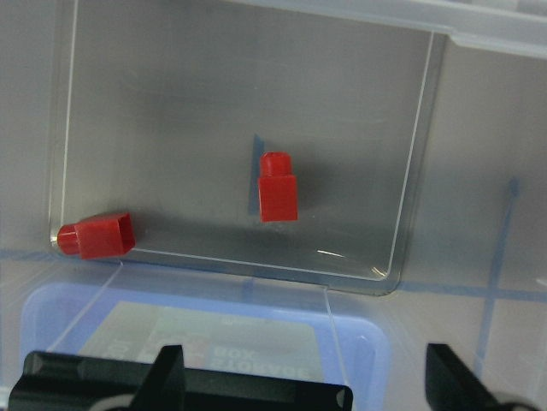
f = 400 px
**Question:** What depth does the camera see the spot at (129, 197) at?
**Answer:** about 0.357 meters

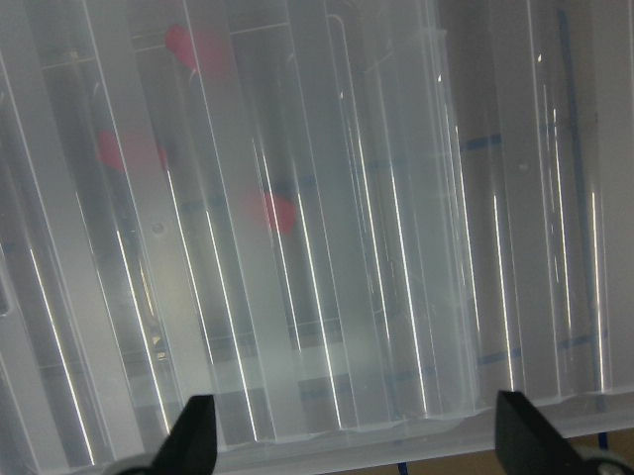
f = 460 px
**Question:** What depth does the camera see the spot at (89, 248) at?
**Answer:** about 0.317 meters

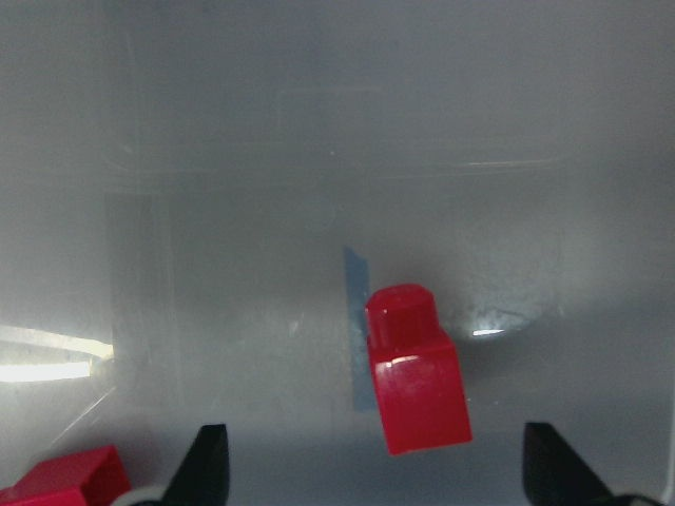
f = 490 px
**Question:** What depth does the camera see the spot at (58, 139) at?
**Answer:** about 0.197 meters

